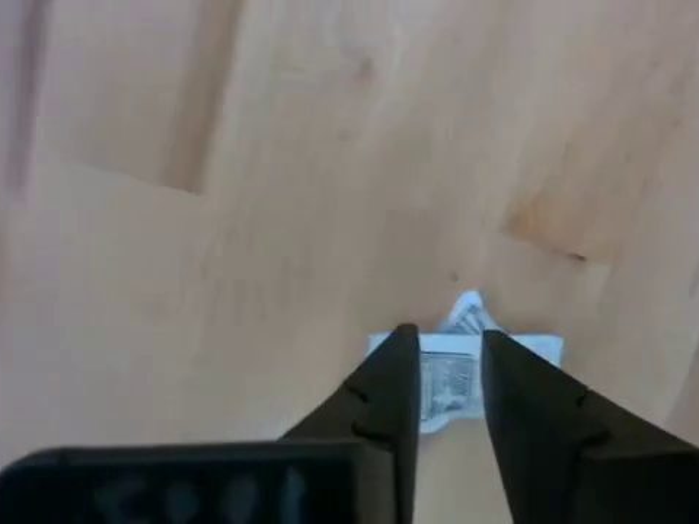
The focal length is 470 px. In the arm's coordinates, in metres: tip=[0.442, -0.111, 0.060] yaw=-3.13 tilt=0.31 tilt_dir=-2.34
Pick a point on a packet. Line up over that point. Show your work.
Packet: pixel (450, 382)
Spot straight below the gripper: (417, 310)
Gap right in the picture ≈ 0.011 m
Gap up in the picture ≈ -0.024 m
Picture right, in the arm's axes = (cos(yaw), sin(yaw)) = (cos(-3.13), sin(-3.13)) = (-1.000, -0.012)
Picture up, in the arm's axes = (-sin(yaw), cos(yaw)) = (0.012, -1.000)
Move = gap right × picture right + gap up × picture up = 0.011 × (-1.000, -0.012) + (-0.024) × (0.012, -1.000) = (-0.011, 0.024) m
Target = tip + move = (0.442, -0.111) + (-0.011, 0.024) = (0.431, -0.087) m
Length of the move = √((-0.011)² + 0.024²) = 0.026 m
Lined up before moving (within 0.02 m)? 0.026 ≥ 0.02, so no
